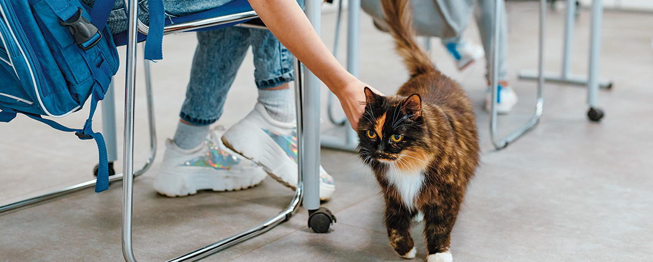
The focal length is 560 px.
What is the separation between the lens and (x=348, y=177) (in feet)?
5.21

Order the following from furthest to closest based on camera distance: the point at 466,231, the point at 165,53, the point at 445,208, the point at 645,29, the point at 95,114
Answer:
1. the point at 645,29
2. the point at 165,53
3. the point at 95,114
4. the point at 466,231
5. the point at 445,208

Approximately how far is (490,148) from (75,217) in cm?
125

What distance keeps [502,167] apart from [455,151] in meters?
0.69

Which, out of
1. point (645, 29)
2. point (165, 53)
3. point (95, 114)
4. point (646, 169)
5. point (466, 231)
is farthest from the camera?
point (645, 29)

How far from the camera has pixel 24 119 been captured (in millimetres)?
2111

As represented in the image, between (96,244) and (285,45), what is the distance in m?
0.60

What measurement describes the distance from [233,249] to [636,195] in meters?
1.03

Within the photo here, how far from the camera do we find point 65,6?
0.82m

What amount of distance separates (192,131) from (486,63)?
1.23 m

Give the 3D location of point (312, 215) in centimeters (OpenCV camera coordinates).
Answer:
(-3, 19, 124)

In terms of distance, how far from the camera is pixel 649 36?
3945 millimetres

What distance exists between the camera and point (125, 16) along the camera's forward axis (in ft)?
3.18

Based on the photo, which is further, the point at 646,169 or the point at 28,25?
the point at 646,169

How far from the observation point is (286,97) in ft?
4.63

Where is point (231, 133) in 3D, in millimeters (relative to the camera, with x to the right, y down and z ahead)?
(-229, 6, 1355)

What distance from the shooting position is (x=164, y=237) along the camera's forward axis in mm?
1219

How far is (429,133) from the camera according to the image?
0.96m

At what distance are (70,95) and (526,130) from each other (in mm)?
1584

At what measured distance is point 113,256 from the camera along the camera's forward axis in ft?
3.71

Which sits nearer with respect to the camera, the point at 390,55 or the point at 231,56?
the point at 231,56

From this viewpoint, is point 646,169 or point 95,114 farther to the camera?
point 95,114

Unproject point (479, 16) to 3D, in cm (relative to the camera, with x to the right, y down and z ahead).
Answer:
(56, -42, 205)
